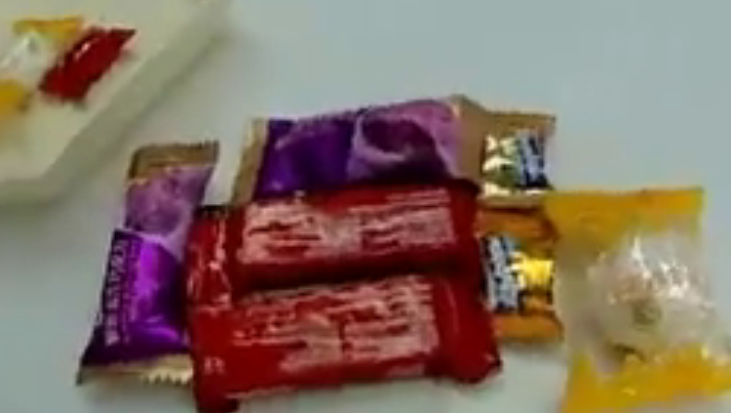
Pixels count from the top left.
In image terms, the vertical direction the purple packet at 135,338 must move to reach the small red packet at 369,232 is up.
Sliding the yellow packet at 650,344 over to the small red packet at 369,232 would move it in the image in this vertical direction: up.
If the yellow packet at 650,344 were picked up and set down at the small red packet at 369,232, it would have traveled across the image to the left.
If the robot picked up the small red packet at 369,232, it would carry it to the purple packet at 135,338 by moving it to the left in the frame.
